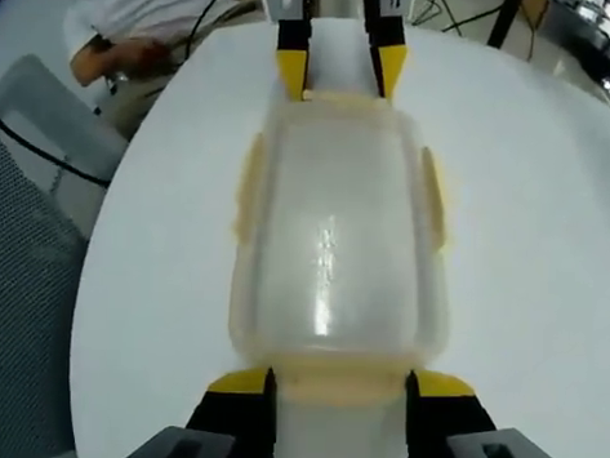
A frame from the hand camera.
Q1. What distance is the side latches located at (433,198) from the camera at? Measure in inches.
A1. 5.8 inches

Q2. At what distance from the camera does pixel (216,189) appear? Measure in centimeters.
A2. 18.2 centimeters

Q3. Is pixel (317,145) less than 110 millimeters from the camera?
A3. no

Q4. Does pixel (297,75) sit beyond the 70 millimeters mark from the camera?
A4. yes

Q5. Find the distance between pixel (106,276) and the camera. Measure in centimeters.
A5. 16.3 centimeters

